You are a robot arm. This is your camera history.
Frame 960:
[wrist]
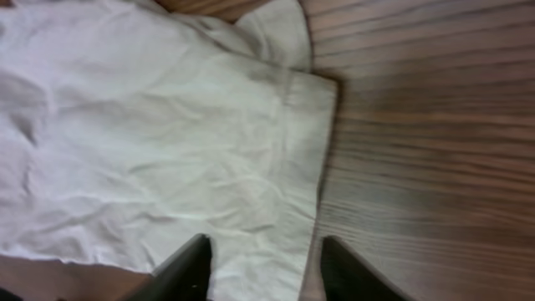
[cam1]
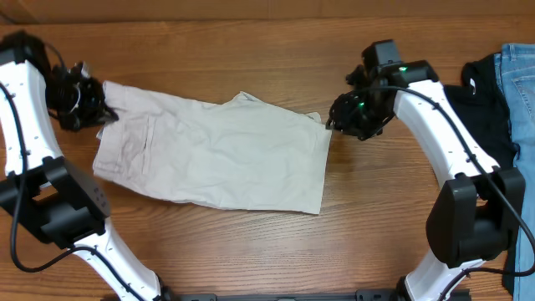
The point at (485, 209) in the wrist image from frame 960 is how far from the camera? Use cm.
16.6 cm
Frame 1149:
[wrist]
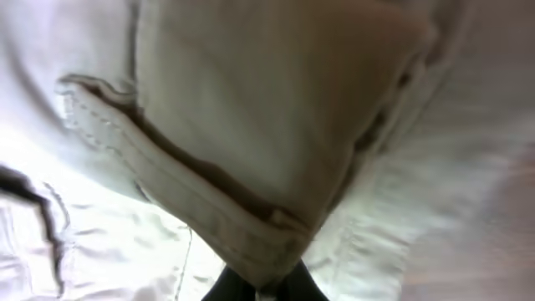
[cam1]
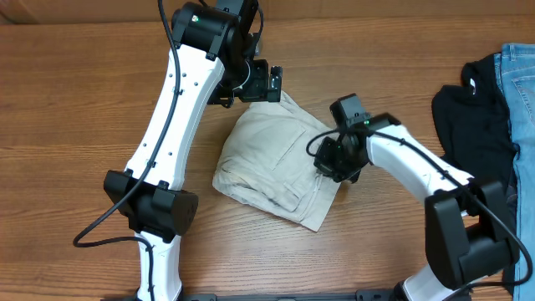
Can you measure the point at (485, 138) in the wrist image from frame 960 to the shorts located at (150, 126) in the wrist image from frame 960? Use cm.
22.8 cm
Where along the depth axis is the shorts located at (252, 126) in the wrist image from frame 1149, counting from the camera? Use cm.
9.8 cm
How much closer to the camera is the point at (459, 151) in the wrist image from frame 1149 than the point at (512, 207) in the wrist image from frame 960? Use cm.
6.5 cm
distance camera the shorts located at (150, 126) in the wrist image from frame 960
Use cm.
21.9 cm
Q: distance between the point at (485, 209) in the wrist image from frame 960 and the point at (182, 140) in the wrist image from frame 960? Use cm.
21.1 cm
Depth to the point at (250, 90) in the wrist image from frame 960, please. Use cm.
18.3 cm
